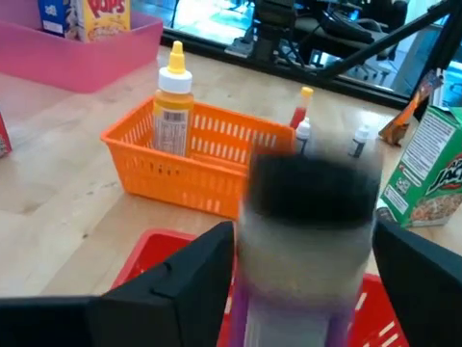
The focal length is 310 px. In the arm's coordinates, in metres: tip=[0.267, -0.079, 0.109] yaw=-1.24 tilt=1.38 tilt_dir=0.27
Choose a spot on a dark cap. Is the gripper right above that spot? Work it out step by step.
Dark cap: pixel (310, 208)
Going straight down, the gripper lands: below the image
Gap right in the image: about -0.007 m
Gap up in the image: about -0.018 m (as if seen from straight overhead; perspective puts the point's pixel above the landing spot)
Image right, in the arm's axes = (cos(yaw), sin(yaw)) = (cos(-1.24), sin(-1.24)) = (0.325, -0.946)
Image up, in the arm's axes = (-sin(yaw), cos(yaw)) = (0.946, 0.325)
Move = gap right * image right + gap up * image up = -0.007 * (0.325, -0.946) + (-0.018) * (0.946, 0.325) = (-0.019, 0.001) m
New position = tip + move = (0.267, -0.079) + (-0.019, 0.001) = (0.248, -0.078) m
Length of the move = sqrt((-0.019)^2 + 0.001^2) = 0.019 m
Lined up (within 0.02 m)? 0.019 < 0.02, so yes
